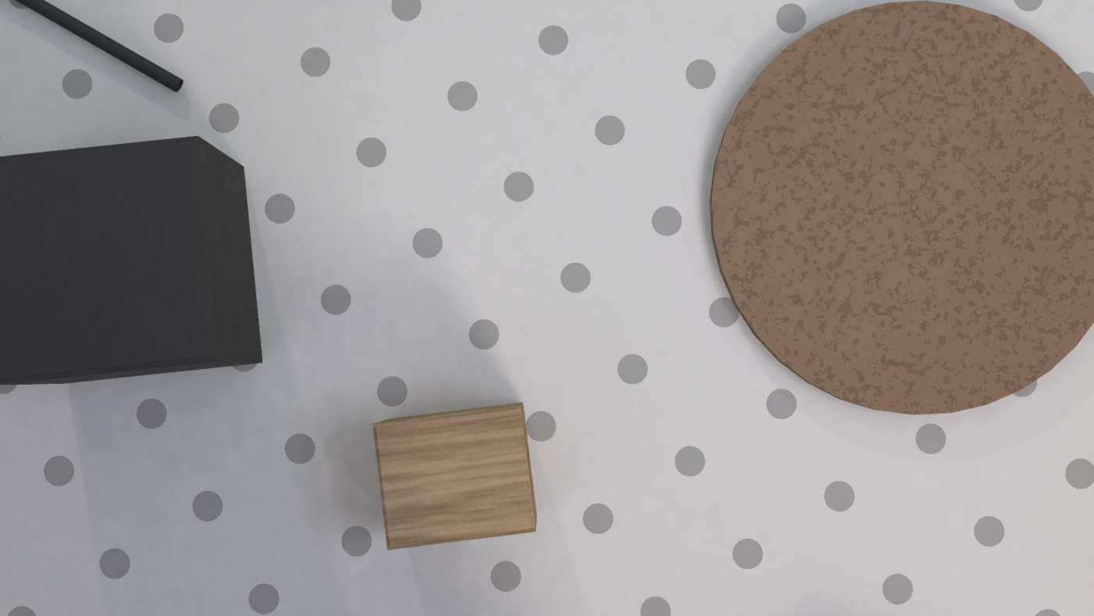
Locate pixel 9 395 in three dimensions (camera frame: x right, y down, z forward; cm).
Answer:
(-11.3, 1.8, 29.8)

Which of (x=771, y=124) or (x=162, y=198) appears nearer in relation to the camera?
(x=162, y=198)

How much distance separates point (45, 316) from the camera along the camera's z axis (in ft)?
0.845

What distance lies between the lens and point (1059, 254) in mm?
295

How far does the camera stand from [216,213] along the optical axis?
269 millimetres

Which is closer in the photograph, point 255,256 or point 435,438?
point 435,438

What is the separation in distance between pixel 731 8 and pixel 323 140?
0.298ft

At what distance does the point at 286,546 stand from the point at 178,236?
0.246 feet

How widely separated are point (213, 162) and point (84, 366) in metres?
0.045

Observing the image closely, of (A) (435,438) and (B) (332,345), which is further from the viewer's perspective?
(B) (332,345)

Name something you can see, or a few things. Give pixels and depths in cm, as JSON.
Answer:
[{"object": "coaster", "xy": [911, 208], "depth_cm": 29.6}]

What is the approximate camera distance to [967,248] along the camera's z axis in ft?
0.969

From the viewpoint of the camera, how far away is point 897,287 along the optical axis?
0.295m

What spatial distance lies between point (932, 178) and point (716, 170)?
1.78 inches

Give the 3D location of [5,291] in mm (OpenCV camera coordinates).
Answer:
(-98, -3, 258)

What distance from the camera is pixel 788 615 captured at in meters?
0.296

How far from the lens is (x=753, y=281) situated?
0.969ft

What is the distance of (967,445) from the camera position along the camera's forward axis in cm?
29.8
